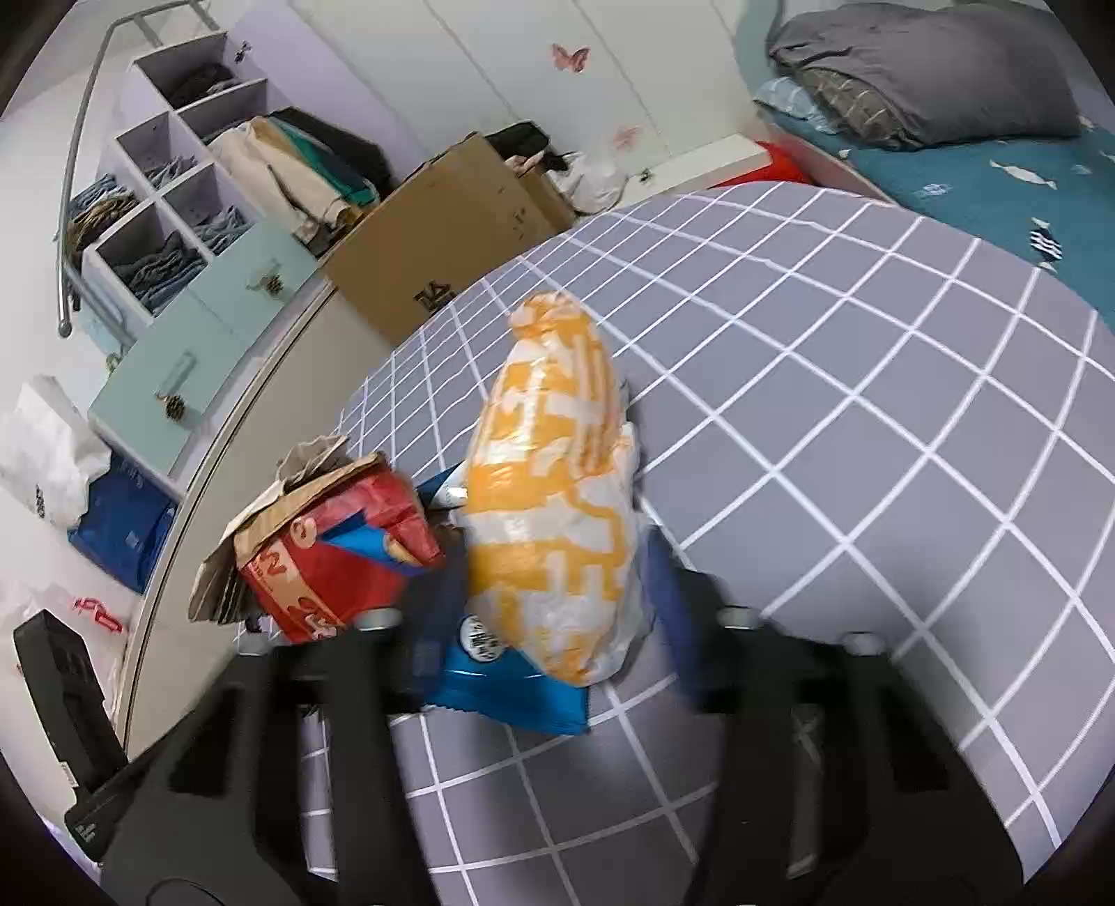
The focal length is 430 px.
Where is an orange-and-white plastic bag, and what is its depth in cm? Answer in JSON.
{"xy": [551, 520], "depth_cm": 10.8}
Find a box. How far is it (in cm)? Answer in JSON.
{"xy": [462, 215], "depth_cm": 82.3}
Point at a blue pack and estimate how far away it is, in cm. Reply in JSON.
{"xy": [486, 677], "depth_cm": 11.0}
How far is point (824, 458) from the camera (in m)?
0.113
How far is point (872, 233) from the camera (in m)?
0.148
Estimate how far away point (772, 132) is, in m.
1.059
